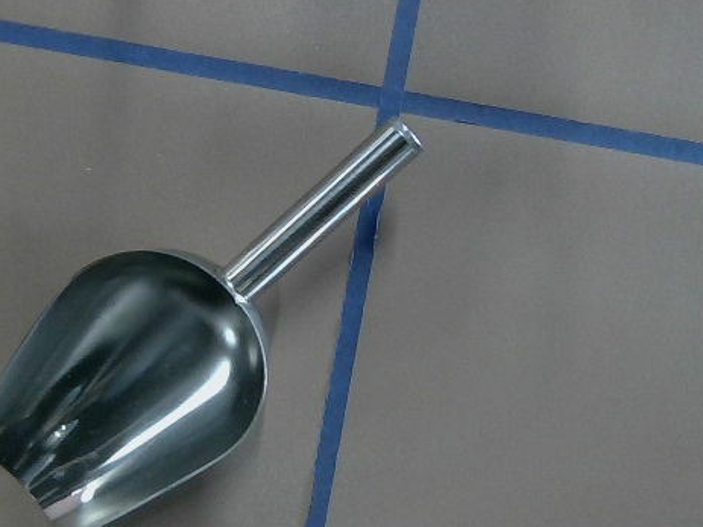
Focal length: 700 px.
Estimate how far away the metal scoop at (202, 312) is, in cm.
30.5
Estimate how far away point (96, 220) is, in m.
0.327
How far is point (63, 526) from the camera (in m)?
0.312
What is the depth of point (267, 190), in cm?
32.6
